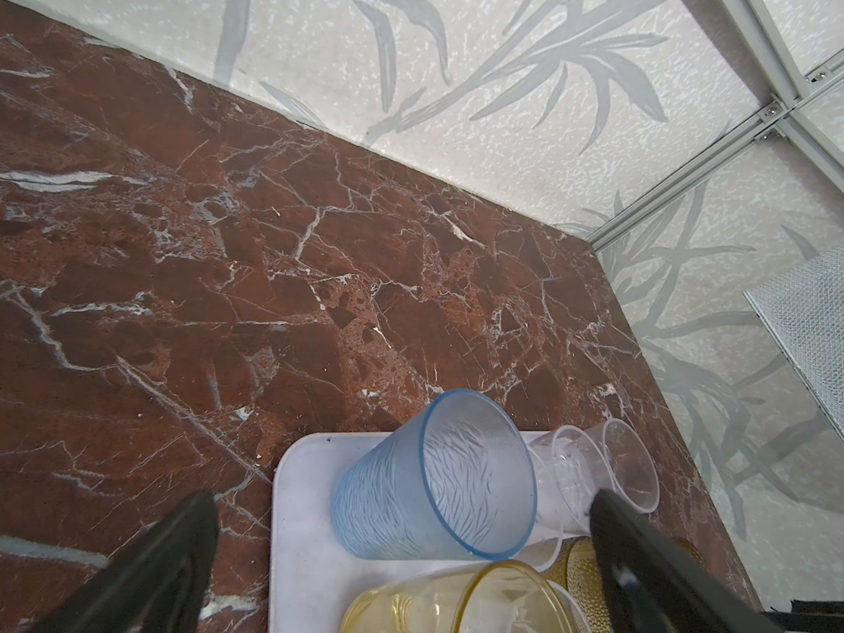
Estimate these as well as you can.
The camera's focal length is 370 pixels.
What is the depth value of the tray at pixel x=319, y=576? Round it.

About 26 centimeters from the camera.

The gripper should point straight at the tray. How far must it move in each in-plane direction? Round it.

Correction is 6 centimeters left and 19 centimeters down.

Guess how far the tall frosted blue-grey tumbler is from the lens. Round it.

Maybe 27 centimeters.

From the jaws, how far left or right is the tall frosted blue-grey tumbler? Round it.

For the tall frosted blue-grey tumbler: 3 centimeters right.

